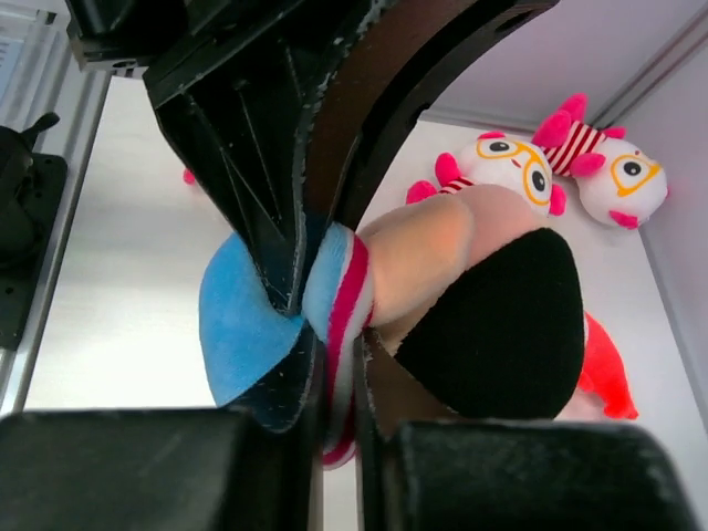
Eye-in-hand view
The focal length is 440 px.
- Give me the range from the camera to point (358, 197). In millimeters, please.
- 128 millimeters
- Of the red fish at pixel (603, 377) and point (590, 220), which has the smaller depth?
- The red fish at pixel (603, 377)
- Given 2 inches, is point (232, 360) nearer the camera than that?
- No
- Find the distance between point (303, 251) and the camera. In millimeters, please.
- 123 millimeters
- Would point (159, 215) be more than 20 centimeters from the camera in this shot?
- Yes
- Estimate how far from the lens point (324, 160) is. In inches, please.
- 3.9 inches
